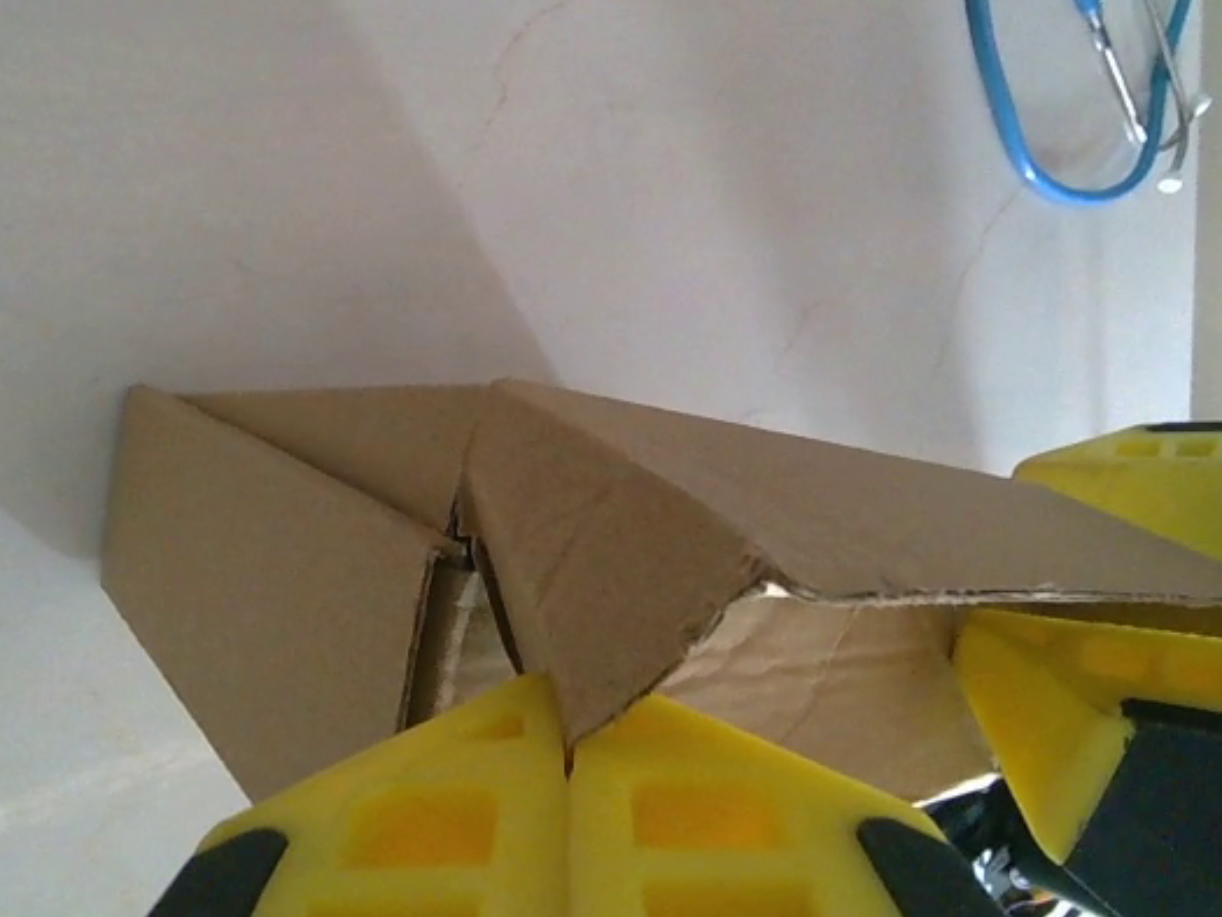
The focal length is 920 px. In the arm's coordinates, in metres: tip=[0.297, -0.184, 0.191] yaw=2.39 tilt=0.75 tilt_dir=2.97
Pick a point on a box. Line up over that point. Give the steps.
Box: pixel (308, 544)
Spot straight below the gripper: (424, 646)
Error right in the picture: about -0.003 m
Error up in the picture: about 0.007 m
Picture right, in the arm's axes = (cos(yaw), sin(yaw)) = (cos(2.39), sin(2.39)) = (-0.731, 0.683)
Picture up, in the arm's axes = (-sin(yaw), cos(yaw)) = (-0.683, -0.731)
Move = error right * picture right + error up * picture up = -0.003 * (-0.731, 0.683) + 0.007 * (-0.683, -0.731) = (-0.003, -0.007) m
Target = tip + move = (0.297, -0.184) + (-0.003, -0.007) = (0.294, -0.191) m
Length of the move = sqrt((-0.003)^2 + (-0.007)^2) = 0.008 m
Lined up to begin with (within 0.02 m)? 0.008 < 0.02, so yes
